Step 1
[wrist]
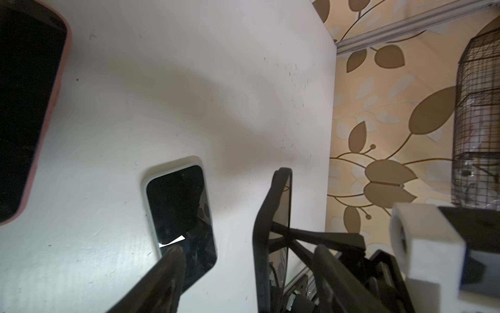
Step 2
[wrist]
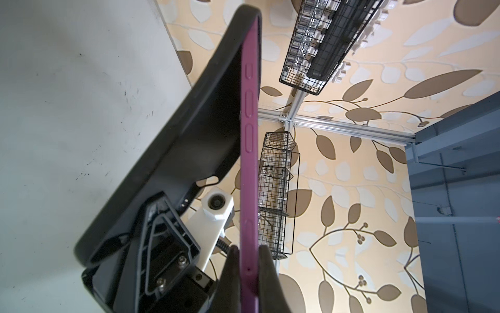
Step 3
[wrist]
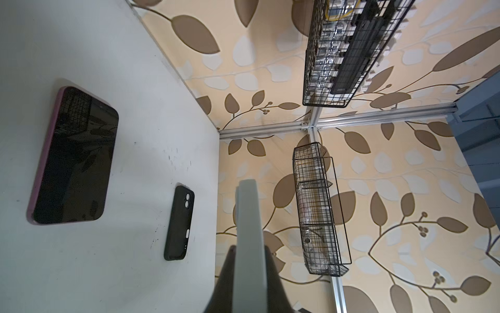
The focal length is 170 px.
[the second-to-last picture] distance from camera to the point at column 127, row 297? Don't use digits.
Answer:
Eleven centimetres.
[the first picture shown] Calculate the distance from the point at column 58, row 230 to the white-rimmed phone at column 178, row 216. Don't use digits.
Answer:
Ten centimetres.
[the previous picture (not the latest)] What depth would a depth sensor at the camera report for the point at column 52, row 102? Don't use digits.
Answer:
Twenty-four centimetres.
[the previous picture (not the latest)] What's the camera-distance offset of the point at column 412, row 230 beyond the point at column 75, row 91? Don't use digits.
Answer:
Forty centimetres.
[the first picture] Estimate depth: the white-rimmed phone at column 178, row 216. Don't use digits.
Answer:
Twenty-one centimetres.
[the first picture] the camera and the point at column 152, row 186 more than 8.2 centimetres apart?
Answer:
Yes.
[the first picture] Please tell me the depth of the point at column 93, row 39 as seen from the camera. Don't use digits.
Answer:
Fifteen centimetres.
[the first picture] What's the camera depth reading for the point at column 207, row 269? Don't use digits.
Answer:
Twenty-five centimetres.
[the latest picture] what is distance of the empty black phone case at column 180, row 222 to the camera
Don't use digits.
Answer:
Forty-one centimetres.
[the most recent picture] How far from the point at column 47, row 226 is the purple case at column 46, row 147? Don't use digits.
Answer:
Eight centimetres.
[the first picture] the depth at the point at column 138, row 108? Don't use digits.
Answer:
Eighteen centimetres.
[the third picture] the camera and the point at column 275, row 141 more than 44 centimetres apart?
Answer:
Yes.
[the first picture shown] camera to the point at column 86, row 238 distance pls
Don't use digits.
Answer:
Sixteen centimetres.
